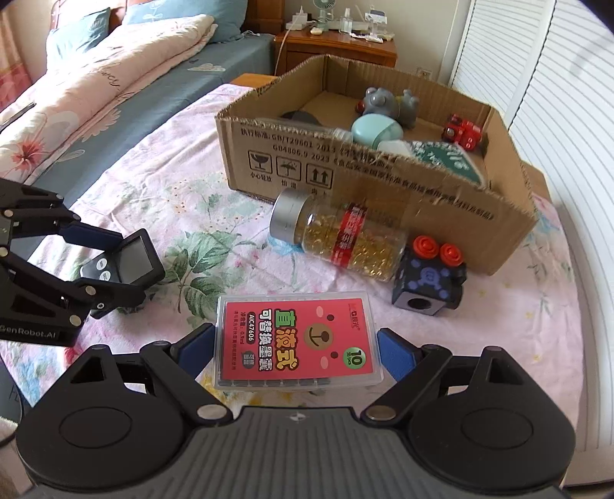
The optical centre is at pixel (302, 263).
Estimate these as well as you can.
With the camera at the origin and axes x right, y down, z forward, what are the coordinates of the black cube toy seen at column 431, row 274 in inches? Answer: (3.6, 0.3, 7.0)
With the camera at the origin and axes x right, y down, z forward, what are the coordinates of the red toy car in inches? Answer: (7.6, -6.3, 10.9)
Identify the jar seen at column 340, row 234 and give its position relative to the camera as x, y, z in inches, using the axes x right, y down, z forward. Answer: (1.1, -0.7, 7.1)
